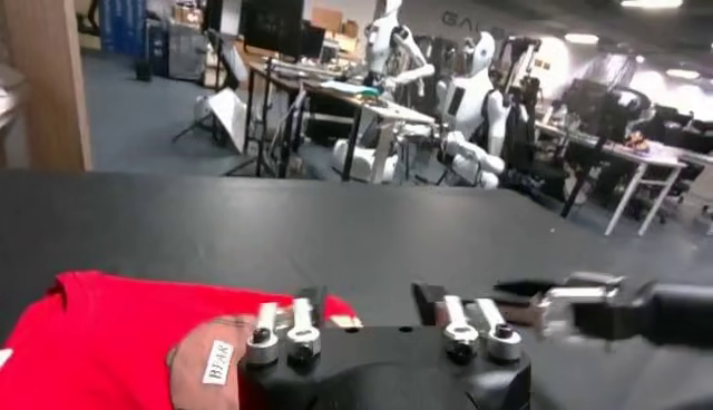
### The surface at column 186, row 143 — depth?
10.4 ft.

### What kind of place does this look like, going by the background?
It looks like an indoor robotics lab or workshop, with desks and equipment around the room.

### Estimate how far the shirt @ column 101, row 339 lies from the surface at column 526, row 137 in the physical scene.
9.9 ft.

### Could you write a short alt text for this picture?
A robot gripper hovers over a dark tabletop with a red garment on it, while white humanoid robots sit in the background.

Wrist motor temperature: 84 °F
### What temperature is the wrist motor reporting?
84 °F

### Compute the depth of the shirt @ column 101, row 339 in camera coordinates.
0.9 ft.

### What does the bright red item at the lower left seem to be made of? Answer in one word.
Fabric

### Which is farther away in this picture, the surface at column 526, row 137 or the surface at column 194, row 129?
The surface at column 194, row 129.

